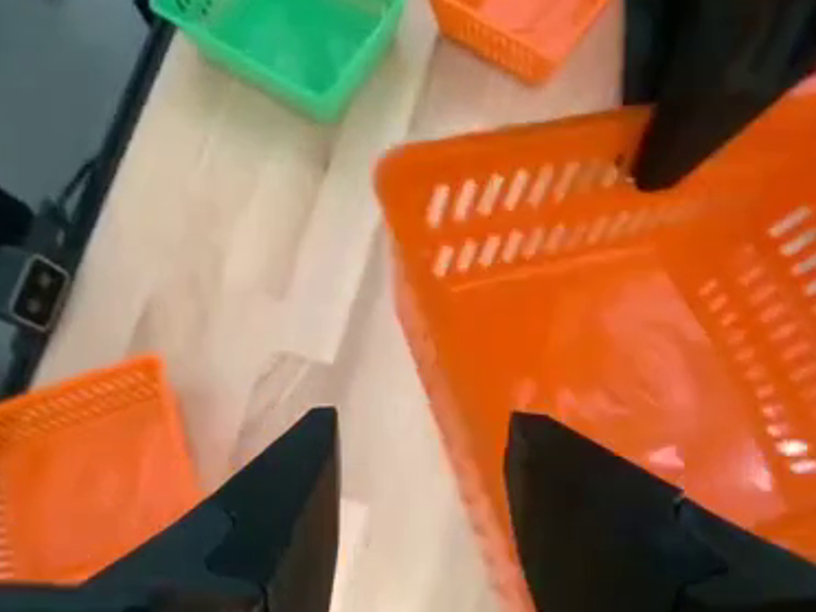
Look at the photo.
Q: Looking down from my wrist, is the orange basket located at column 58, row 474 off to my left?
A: Yes
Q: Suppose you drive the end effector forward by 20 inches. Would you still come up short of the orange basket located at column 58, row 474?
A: No
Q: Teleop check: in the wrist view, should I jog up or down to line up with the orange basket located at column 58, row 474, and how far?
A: Down 8.1 inches
